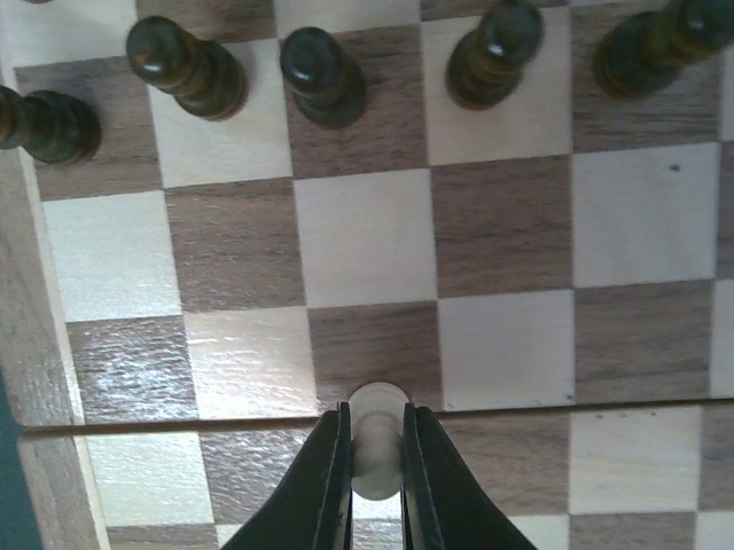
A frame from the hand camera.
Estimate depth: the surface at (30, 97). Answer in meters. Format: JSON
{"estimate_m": 0.088}

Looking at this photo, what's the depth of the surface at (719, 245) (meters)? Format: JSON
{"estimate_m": 0.097}

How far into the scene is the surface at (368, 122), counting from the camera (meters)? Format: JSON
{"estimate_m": 0.098}

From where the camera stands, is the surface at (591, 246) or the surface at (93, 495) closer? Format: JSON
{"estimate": "surface at (591, 246)"}

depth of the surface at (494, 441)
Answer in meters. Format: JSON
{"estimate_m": 0.109}

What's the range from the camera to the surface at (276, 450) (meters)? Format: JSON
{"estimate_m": 0.113}

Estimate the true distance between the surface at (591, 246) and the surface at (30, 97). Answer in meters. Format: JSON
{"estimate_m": 0.121}

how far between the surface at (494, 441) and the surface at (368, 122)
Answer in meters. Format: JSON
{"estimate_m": 0.081}

